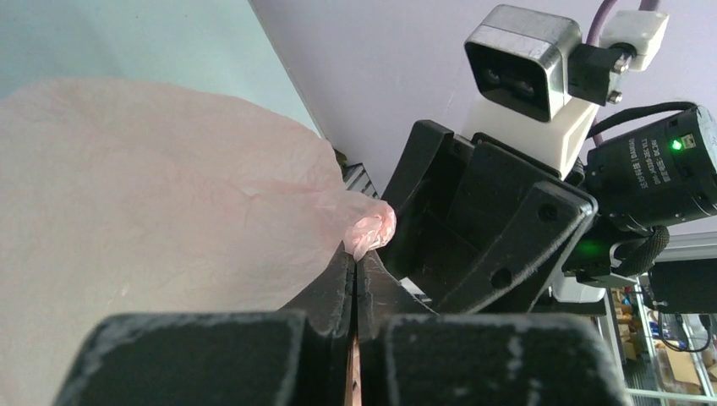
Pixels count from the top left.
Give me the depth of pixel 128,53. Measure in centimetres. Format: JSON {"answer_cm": 43.8}
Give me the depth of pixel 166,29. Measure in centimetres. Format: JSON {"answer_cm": 48.7}
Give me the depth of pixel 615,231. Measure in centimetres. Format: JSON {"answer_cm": 24.0}
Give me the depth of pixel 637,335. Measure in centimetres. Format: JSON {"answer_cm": 274.3}
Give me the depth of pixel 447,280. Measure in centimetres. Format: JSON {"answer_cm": 20.8}
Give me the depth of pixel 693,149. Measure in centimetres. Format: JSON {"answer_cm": 17.5}
